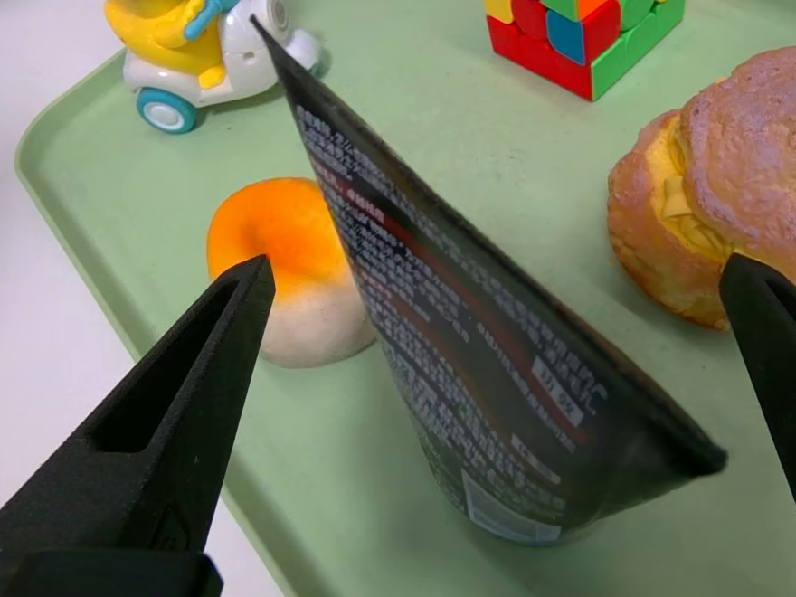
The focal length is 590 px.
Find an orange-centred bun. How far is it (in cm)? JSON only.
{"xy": [272, 219], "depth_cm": 18.3}
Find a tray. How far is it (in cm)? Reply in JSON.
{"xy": [356, 531], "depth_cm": 17.2}
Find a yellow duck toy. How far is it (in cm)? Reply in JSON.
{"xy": [160, 4], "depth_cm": 22.8}
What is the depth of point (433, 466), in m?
0.129
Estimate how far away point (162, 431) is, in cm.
7.6
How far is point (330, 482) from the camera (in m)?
0.181
